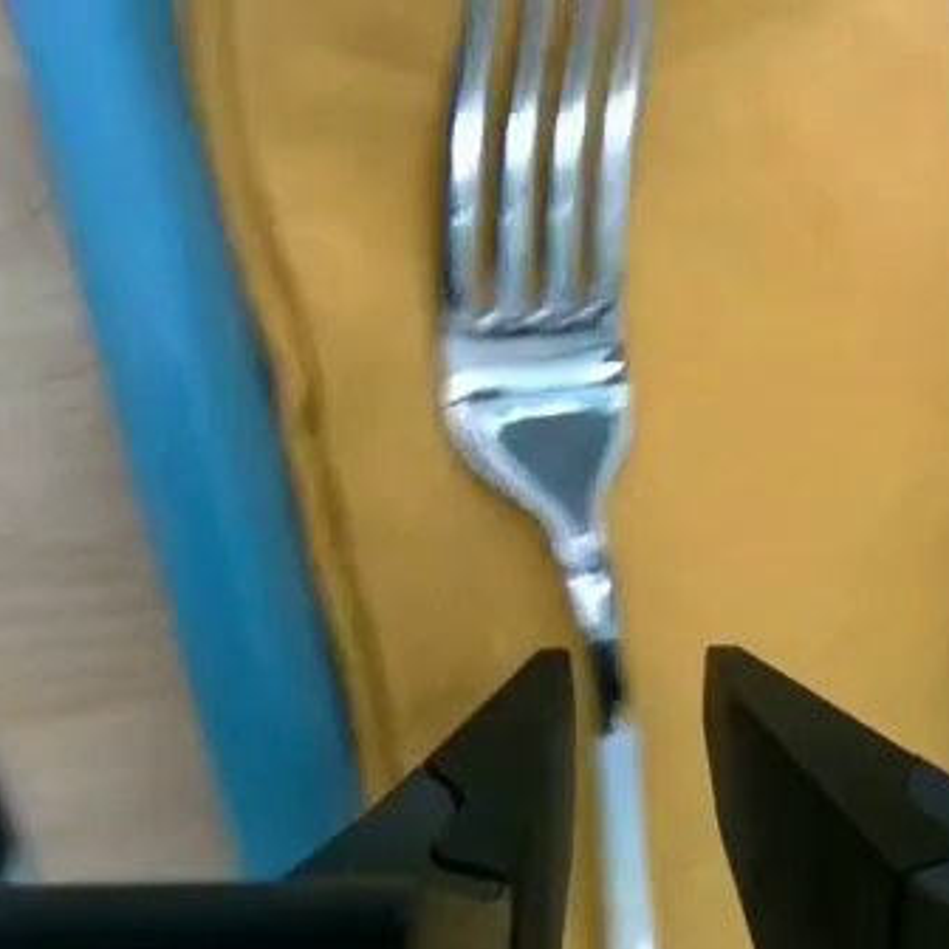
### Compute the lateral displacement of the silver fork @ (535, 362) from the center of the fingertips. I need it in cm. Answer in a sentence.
To be in line with the silver fork @ (535, 362), the fingertips should slide 1.2 cm left.

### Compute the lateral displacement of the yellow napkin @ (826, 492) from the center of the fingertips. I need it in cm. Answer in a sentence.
To be in line with the yellow napkin @ (826, 492), the fingertips should slide 3.2 cm right.

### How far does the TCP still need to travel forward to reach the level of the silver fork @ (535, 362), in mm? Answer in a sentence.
The fingertips would come level with the silver fork @ (535, 362) after a forward move of 19 mm.

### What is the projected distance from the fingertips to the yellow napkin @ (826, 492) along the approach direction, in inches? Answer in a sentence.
Projected onto the approach axis, the distance from the fingertips to the yellow napkin @ (826, 492) comes to 1.3 in.

